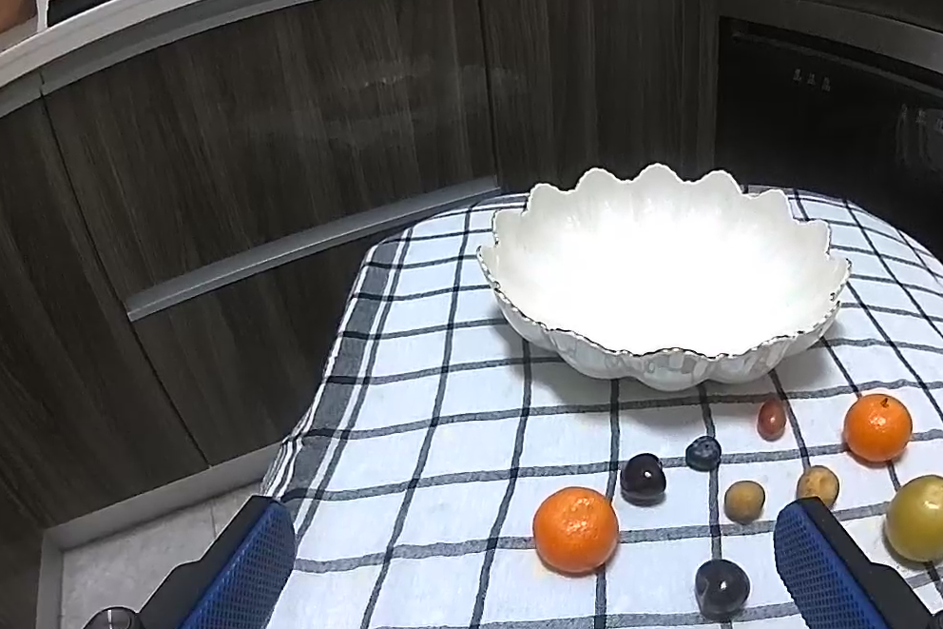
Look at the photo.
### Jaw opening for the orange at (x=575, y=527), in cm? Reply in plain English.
The orange at (x=575, y=527) measures 4.3 cm across.

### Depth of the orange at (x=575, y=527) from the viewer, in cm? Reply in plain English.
By my estimate, the orange at (x=575, y=527) is 27.6 cm from the camera.

